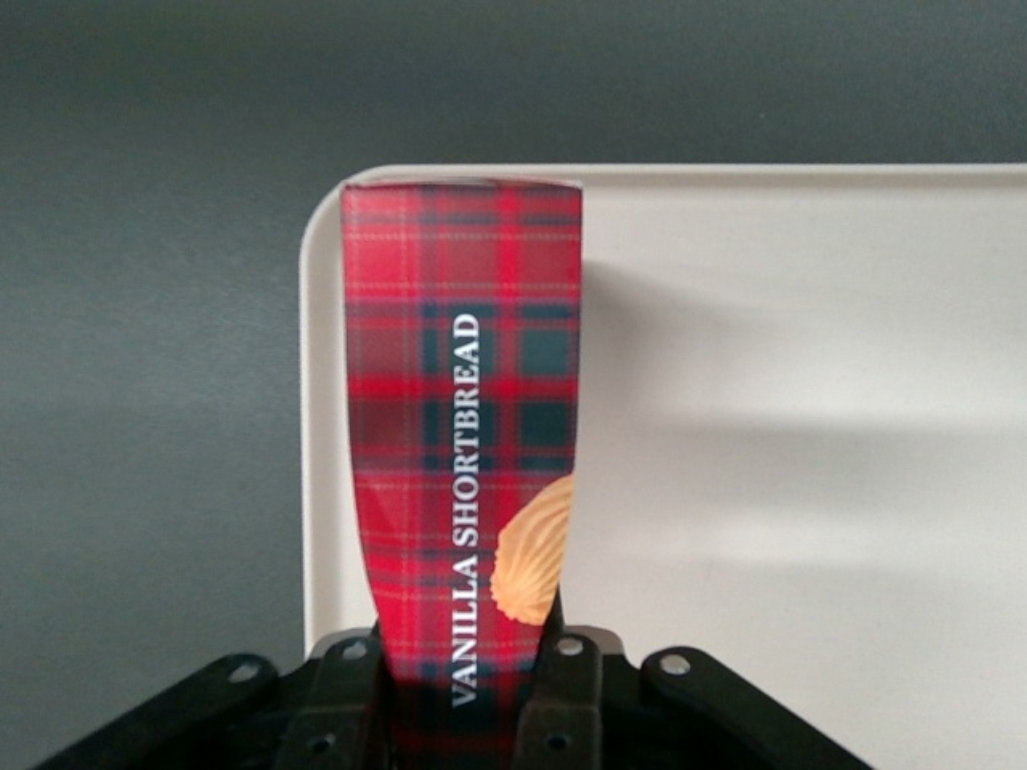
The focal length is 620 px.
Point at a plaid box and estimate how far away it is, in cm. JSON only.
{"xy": [437, 252], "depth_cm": 10.1}
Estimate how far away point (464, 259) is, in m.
0.101
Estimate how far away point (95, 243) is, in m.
0.230
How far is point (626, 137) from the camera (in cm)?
22.3
